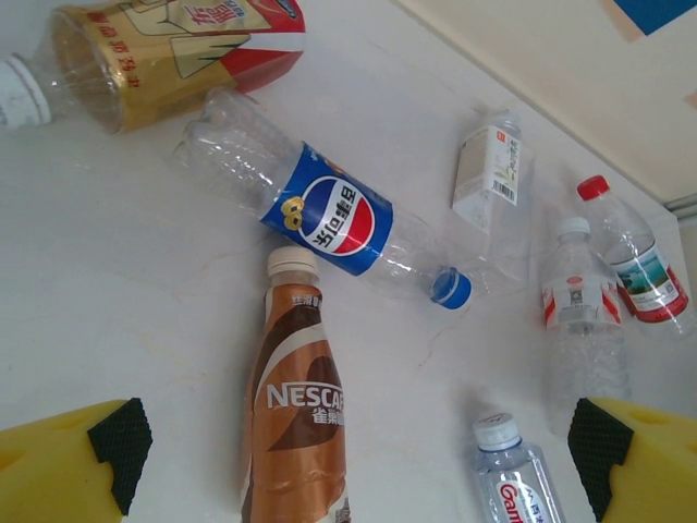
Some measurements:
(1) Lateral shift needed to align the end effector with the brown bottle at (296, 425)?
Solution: left: 2.8 centimeters
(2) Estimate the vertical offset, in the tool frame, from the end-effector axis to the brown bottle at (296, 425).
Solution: down: 9.3 centimeters
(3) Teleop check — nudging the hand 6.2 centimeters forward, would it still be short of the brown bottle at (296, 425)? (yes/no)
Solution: yes
